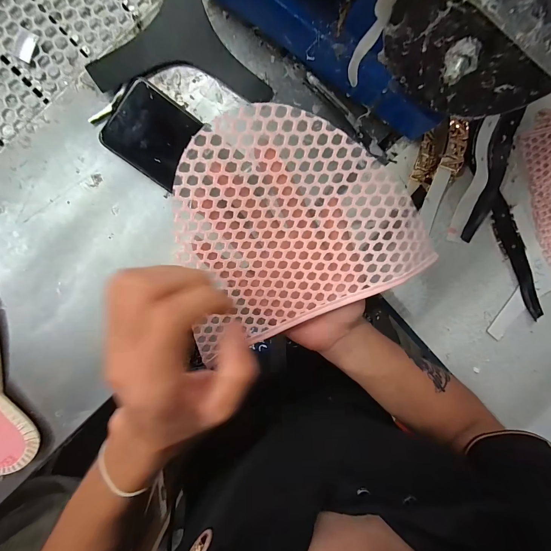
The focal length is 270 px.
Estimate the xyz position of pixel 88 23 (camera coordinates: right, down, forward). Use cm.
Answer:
(-19.8, -26.7, 28.7)

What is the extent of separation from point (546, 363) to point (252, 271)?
45.1 centimetres

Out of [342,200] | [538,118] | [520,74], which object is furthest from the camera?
[538,118]

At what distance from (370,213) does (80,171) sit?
0.955 ft

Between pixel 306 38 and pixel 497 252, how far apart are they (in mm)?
335

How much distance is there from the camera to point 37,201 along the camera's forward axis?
280 millimetres

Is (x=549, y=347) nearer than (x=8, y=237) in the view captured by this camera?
No

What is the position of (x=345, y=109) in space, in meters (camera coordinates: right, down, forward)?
(0.077, -0.182, 0.296)

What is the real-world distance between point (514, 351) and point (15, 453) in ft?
2.04

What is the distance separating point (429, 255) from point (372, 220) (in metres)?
0.06

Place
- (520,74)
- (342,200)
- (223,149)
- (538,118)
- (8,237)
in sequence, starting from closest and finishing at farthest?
(520,74)
(223,149)
(342,200)
(8,237)
(538,118)

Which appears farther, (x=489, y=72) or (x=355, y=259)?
(x=355, y=259)

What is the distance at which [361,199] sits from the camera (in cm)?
19.8

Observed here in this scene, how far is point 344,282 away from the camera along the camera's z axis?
0.705 ft

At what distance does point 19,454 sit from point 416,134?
55.4 centimetres

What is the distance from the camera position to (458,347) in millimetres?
364

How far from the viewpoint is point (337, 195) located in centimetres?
19.9

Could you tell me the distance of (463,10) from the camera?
11.3 cm

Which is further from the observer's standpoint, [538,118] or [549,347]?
[549,347]

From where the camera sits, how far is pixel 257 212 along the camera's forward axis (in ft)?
0.66

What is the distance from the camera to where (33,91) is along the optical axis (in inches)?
11.42

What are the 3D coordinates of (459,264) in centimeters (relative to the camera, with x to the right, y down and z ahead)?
(23.9, -1.4, 35.1)

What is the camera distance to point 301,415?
1.145 feet
